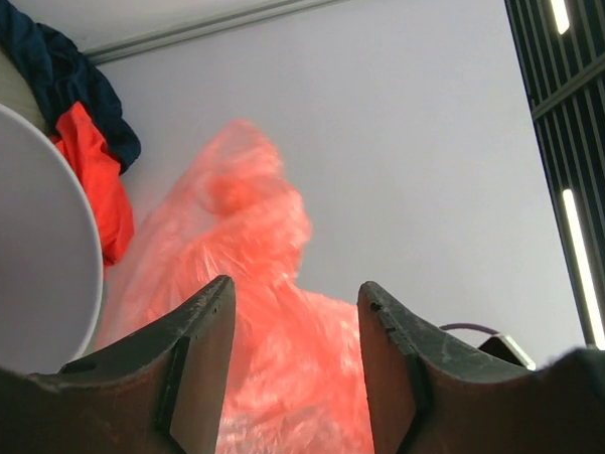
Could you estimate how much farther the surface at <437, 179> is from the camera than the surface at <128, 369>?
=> 81.2 cm
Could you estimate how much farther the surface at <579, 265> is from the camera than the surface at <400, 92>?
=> 232.1 cm
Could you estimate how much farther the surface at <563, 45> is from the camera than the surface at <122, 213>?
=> 156.1 cm
